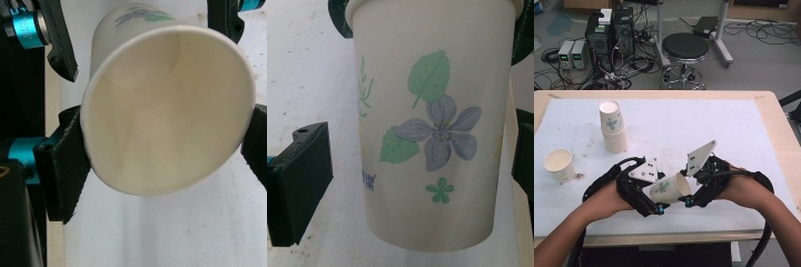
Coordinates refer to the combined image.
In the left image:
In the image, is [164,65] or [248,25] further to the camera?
[248,25]

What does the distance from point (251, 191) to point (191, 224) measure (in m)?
0.059

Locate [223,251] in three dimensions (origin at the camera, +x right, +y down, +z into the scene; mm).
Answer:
(72, 94, 188)

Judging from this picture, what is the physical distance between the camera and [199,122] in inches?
4.40

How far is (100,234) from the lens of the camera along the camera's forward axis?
0.190 metres

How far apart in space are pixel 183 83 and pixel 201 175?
51 millimetres

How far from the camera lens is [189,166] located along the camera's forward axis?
105 millimetres

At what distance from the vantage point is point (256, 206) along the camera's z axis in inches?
7.73

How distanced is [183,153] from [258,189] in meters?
0.129

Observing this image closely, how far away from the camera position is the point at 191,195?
198 mm

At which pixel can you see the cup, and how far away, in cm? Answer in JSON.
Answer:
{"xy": [164, 128], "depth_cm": 12.2}

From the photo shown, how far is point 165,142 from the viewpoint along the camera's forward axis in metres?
0.116

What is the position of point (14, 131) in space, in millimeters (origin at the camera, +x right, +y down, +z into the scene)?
(-155, -2, 324)

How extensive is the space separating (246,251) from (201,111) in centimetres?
14.2

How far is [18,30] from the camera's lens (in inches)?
4.44

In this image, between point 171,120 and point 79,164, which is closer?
point 79,164

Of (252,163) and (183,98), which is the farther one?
(183,98)

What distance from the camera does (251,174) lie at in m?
0.203
